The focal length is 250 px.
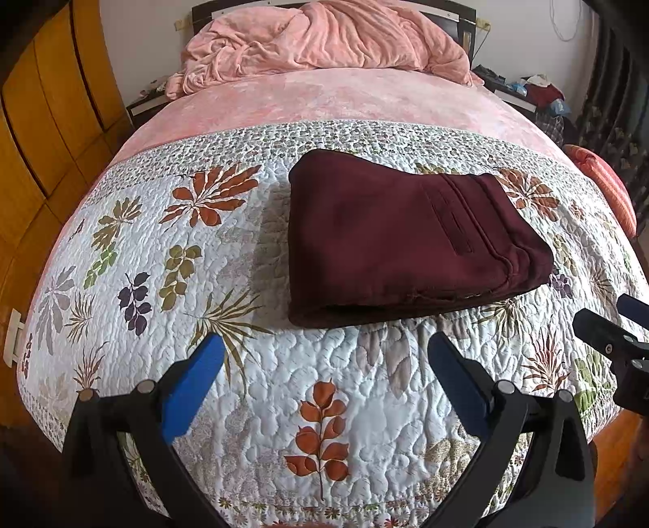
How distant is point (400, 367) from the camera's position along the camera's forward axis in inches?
8.47

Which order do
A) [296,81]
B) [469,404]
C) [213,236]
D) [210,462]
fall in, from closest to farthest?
1. [469,404]
2. [210,462]
3. [213,236]
4. [296,81]

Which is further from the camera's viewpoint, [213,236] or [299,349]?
[213,236]

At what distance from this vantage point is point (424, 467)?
0.157 meters

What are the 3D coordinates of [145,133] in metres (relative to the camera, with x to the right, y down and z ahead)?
(-0.633, -0.467, 0.602)

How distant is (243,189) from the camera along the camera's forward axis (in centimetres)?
35.3

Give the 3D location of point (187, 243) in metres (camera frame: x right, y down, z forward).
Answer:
(-0.187, -0.033, 0.298)

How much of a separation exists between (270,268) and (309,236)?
80 millimetres

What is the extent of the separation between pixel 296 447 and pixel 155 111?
1.849m

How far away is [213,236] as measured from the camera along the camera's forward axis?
30.1 cm

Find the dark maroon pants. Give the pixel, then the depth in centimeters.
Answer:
(406, 240), 21.9 centimeters

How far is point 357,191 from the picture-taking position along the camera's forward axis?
255mm

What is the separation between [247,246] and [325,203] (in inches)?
4.49

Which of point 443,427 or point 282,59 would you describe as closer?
point 443,427

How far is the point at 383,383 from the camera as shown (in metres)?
0.208

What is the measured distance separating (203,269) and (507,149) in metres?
0.700

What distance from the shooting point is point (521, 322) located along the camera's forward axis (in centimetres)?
22.8

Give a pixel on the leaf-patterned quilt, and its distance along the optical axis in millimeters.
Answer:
(252, 382), 208 millimeters

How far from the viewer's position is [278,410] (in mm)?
196

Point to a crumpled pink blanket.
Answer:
[325, 41]
